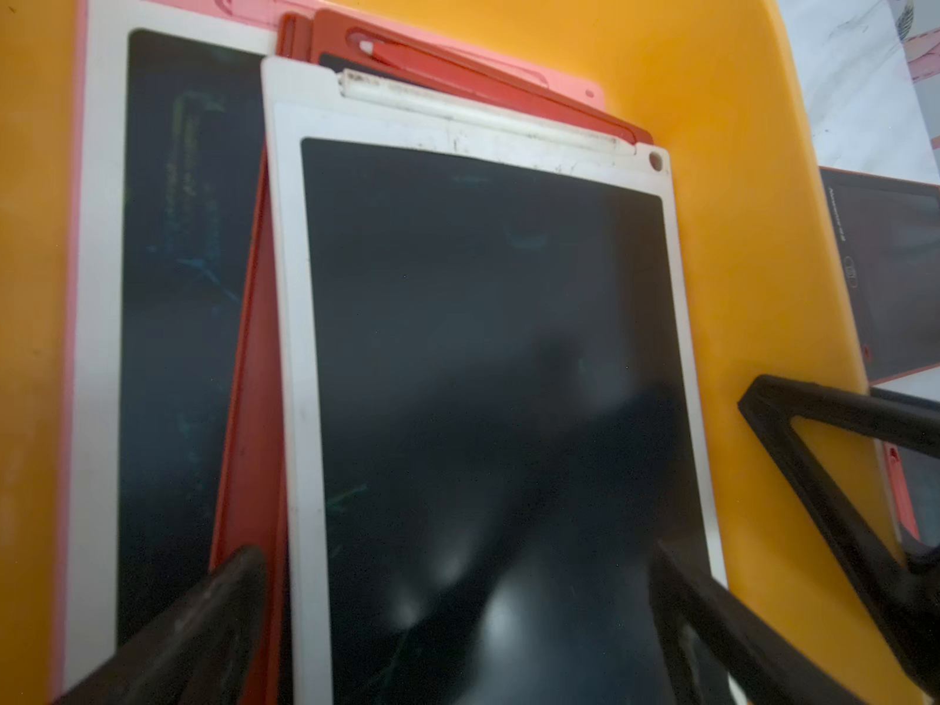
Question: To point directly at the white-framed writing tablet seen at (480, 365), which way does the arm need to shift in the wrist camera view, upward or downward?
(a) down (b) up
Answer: b

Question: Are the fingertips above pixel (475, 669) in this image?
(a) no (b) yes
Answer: b

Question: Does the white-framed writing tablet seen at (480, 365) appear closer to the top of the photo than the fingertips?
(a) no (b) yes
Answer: b

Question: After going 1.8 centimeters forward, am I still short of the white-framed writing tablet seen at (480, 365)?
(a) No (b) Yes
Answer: b

